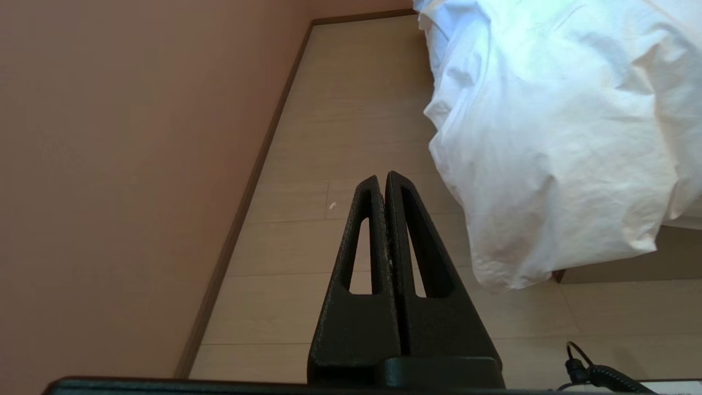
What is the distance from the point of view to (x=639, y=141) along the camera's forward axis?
0.445 meters

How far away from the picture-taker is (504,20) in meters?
0.590

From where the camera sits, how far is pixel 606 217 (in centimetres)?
45.7

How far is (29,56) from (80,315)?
0.378 m

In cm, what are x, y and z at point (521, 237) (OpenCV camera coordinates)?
(26.5, 5.2, 55.6)

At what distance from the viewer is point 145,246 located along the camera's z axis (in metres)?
0.696

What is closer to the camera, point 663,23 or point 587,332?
point 663,23

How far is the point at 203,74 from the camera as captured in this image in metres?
0.967

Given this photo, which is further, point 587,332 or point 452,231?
point 452,231

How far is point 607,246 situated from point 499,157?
7.26 inches

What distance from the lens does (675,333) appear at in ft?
2.451

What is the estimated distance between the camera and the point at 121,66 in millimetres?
666

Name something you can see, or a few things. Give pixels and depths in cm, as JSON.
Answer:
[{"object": "duvet", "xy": [548, 137], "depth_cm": 48.9}]

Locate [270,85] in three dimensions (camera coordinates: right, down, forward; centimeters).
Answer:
(-33.8, -49.4, 150.8)

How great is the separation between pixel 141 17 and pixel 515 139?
75.7 cm

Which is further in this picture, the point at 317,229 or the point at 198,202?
the point at 317,229

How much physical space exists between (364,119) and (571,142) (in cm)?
111.1

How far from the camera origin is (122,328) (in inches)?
24.68
